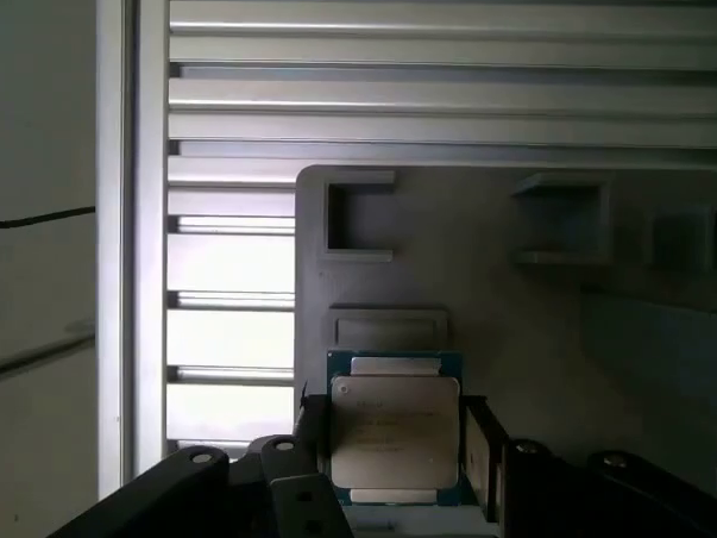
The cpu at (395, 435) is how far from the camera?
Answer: 15.4 centimetres.
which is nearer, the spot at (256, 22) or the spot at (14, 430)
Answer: The spot at (256, 22).
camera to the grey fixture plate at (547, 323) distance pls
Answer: 23.8 centimetres.
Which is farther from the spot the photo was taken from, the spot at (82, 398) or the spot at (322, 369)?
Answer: The spot at (82, 398).
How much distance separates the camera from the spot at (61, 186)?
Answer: 106.6 centimetres.
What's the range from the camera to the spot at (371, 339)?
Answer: 22.7 centimetres.
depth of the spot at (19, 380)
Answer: 108.9 centimetres.
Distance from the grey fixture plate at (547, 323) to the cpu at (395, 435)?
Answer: 12.1 centimetres.
